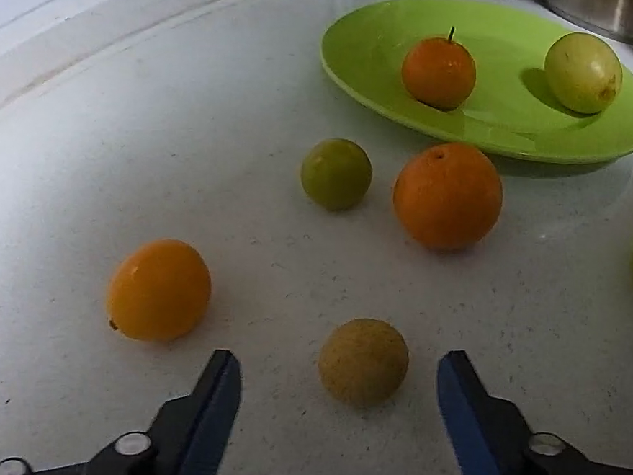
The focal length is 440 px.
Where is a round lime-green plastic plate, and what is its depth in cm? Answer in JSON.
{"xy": [513, 116], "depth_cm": 22.7}
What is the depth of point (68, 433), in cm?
12.0
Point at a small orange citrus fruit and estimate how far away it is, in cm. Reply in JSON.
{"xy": [161, 292], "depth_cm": 13.1}
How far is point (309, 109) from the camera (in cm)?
23.9
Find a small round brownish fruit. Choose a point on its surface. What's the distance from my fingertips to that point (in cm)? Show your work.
Where the fingertips would meet: pixel (338, 361), depth ≈ 13.1 cm
Small round brownish fruit: pixel (365, 354), depth ≈ 11.9 cm
Forward = object depth − fingertip depth = 11.9 − 13.1 = -1.2 cm
Right of the fingertips ≈ 0.7 cm
Down from the fingertips ≈ -0.5 cm
Total distance = √(forward² + right² + down²) = √((-1.2)² + 0.7² + (-0.5)²) = 1.5 cm
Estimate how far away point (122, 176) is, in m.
0.20
